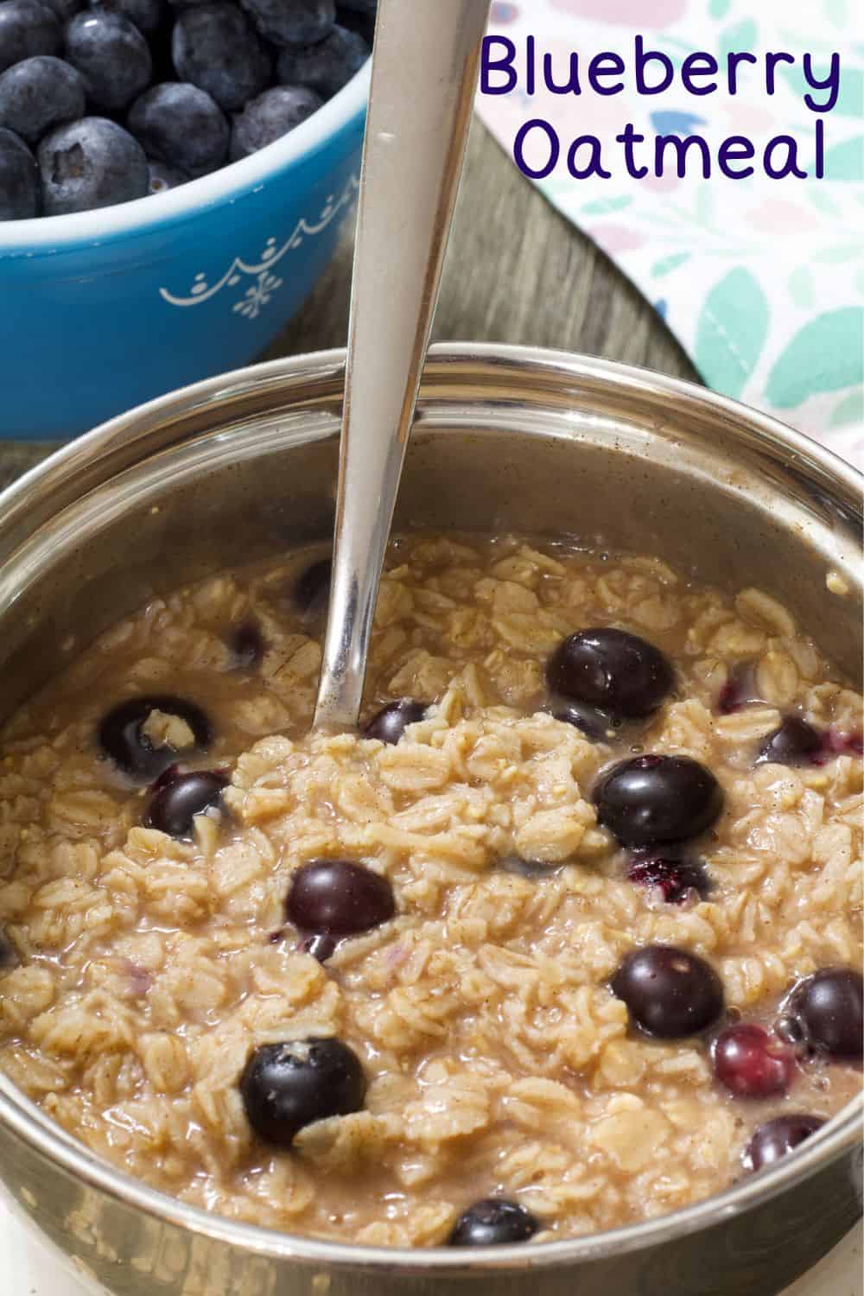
Operator: So how far is the blueberry located at (657, 800) from pixel (256, 601), in mm?
Robot: I'd say 74 mm.
Operator: From this vantage point, how far off is the blueberry located at (657, 800), in mm?
Robot: Close to 339 mm.
Operator: Which of these two is further from the camera: pixel (590, 790), pixel (103, 308)?
Robot: Pixel (103, 308) sits farther back.
